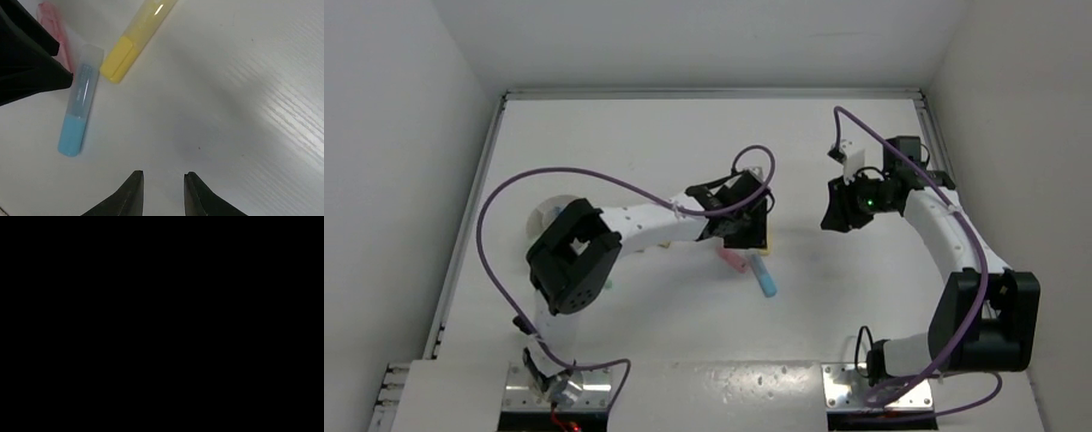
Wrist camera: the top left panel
Euclidean distance to the yellow marker seen at x=143, y=28 from fingertips: 160 millimetres
the pen seen at x=77, y=111 left-right offset: 90 millimetres left
the pen seen at x=77, y=111 depth from viewpoint: 281 millimetres
